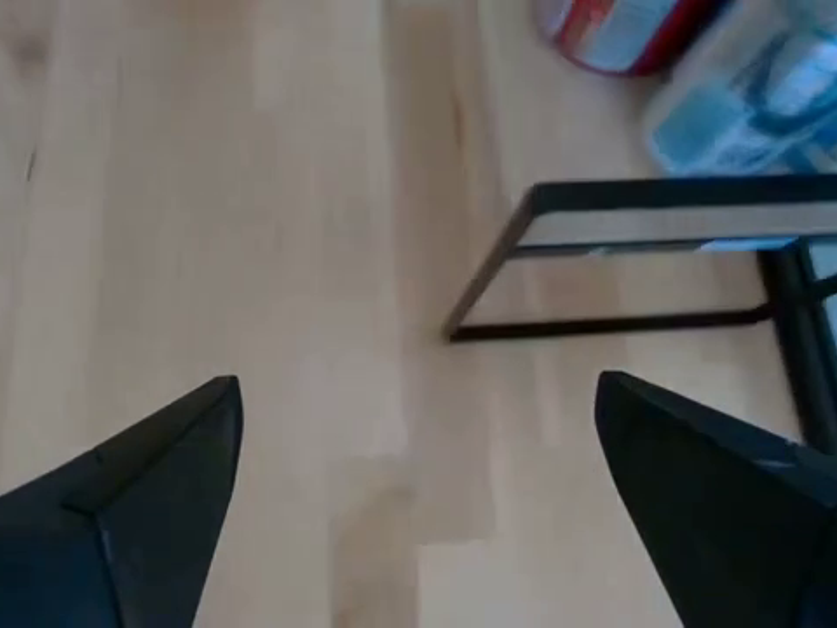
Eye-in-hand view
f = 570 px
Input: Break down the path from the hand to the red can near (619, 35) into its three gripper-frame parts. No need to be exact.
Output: For the jaws to reach the red can near (619, 35), they need to travel 83 mm to the right, 79 mm up and 132 mm forward.
